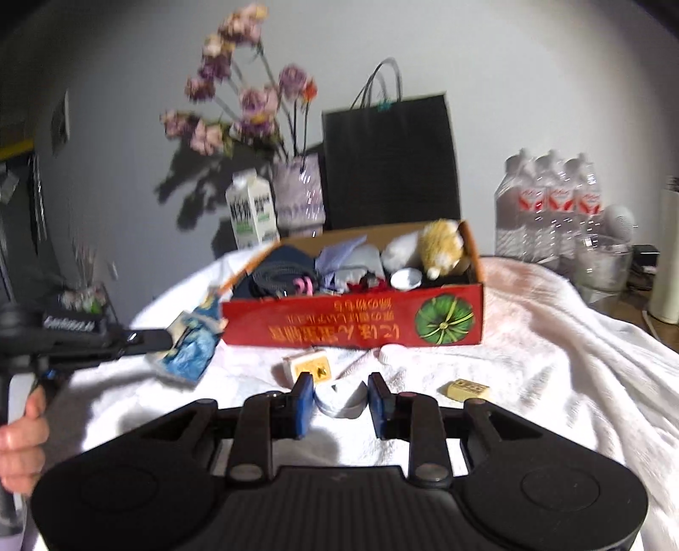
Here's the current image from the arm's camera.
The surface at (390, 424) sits 9.8 centimetres from the camera.
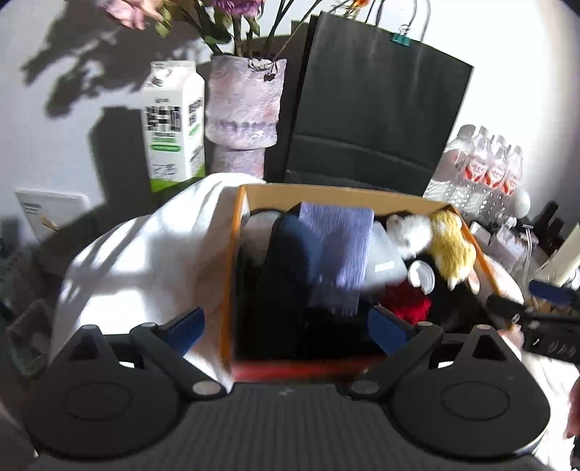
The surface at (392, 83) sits 33.7 centimetres from the camera.
